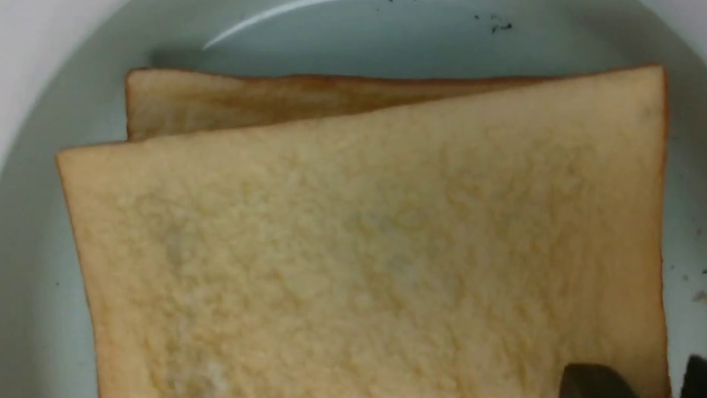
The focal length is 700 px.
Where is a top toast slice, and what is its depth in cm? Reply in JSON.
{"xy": [370, 303], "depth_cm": 13.5}
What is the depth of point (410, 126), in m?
0.128
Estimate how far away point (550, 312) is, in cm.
12.8
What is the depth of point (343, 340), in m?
0.136
